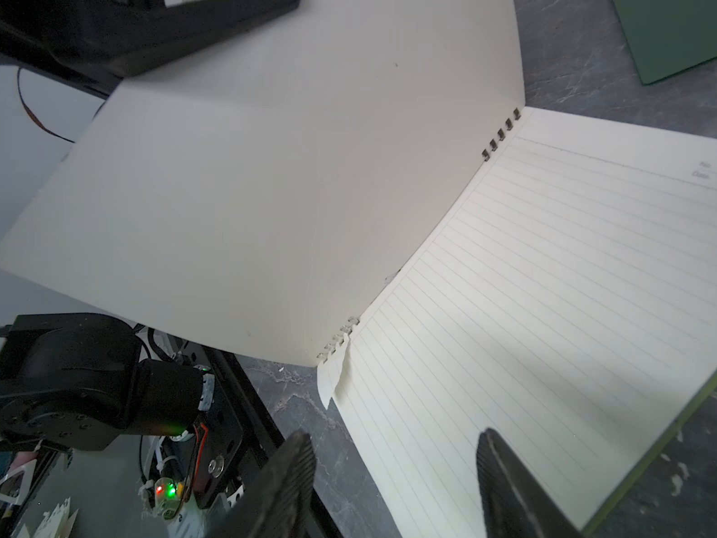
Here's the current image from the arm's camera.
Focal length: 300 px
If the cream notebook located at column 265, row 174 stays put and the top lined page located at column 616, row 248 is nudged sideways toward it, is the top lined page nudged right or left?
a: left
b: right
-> a
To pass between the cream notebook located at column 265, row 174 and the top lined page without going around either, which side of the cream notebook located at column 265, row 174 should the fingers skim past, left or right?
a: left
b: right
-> b
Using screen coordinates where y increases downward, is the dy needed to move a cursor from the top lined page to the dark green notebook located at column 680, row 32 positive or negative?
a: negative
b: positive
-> a
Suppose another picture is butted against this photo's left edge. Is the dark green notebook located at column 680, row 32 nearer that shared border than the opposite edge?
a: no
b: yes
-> a
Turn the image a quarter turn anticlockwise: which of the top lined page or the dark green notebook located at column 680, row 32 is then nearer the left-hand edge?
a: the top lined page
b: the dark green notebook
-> b
